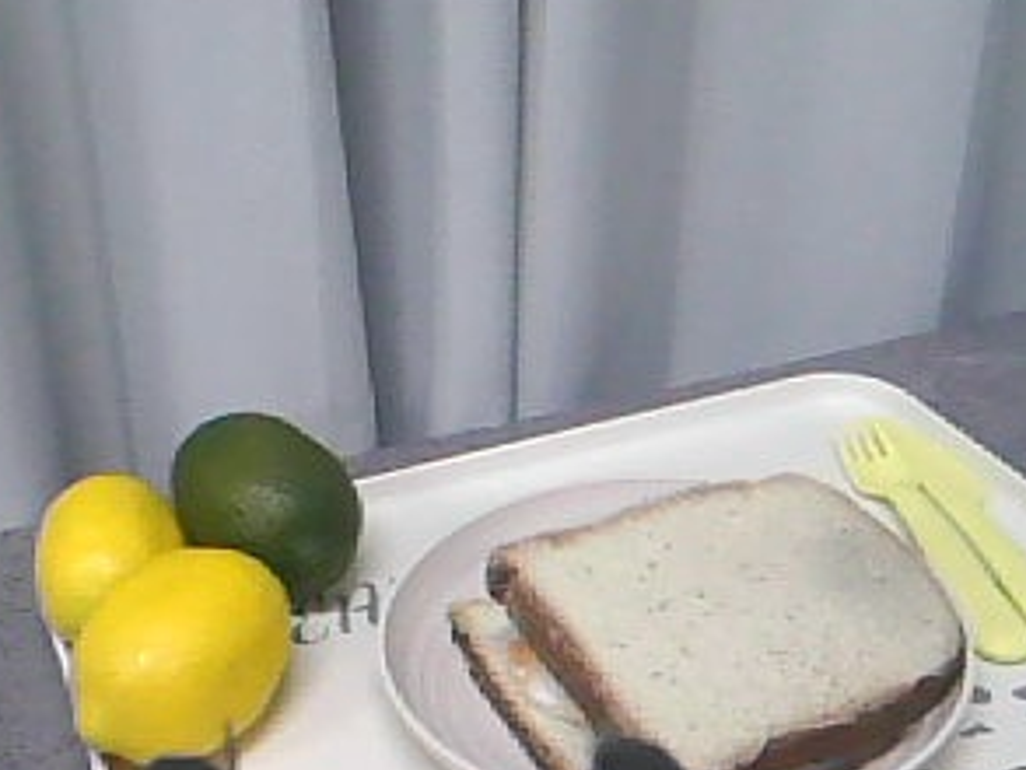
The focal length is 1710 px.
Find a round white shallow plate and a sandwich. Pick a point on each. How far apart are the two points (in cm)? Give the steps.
Round white shallow plate: at (446, 712), depth ≈ 58.9 cm
Sandwich: at (758, 631), depth ≈ 54.5 cm
Difference in the image plane ≈ 10.3 cm
Depth difference = 58.9 − 54.5 = 4.4 cm
Straight-line distance = √(difference in the image plane² + depth difference²) = √(10.3² + 4.4²) = 11.2 cm
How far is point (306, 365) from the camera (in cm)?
72.7
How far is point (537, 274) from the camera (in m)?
0.752
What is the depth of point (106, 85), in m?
0.665
